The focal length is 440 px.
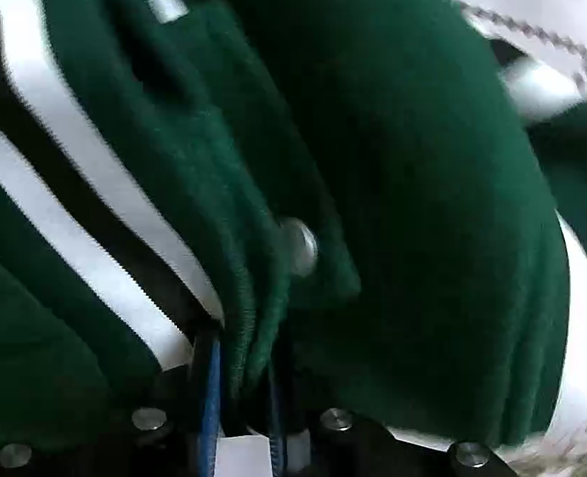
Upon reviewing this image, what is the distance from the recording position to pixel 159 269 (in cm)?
10.7

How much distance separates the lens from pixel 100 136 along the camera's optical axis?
0.10 m

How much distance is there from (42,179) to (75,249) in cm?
2.1

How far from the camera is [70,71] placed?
91 mm

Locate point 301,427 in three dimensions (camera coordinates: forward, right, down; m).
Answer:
(0.080, 0.002, 0.037)

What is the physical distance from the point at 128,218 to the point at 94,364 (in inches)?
1.78

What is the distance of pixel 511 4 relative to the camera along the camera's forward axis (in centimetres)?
11.7

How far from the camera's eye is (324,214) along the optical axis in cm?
11.2

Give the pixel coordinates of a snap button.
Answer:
(300,246)

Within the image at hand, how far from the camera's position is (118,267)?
0.11 metres

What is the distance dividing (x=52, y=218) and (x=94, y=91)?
35 millimetres

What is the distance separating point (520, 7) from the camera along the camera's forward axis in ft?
0.38

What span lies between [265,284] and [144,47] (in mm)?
68

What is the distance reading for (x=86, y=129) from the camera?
0.313 ft

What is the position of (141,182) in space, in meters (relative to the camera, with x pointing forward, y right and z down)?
(0.101, -0.037, -0.014)
